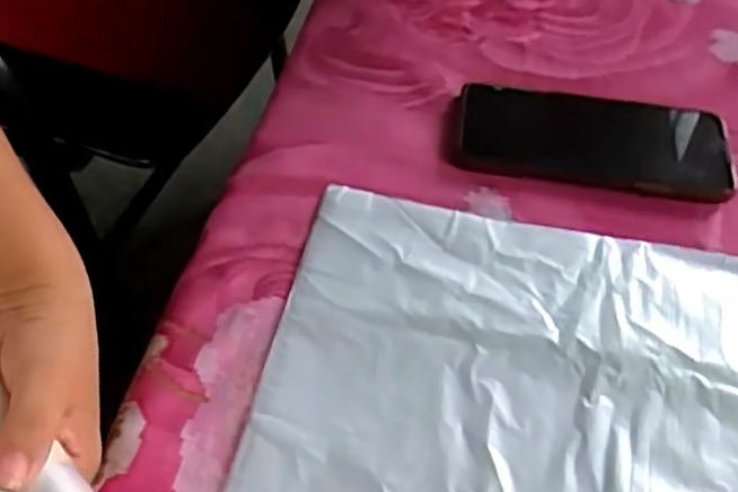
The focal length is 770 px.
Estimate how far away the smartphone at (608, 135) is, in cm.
48.8
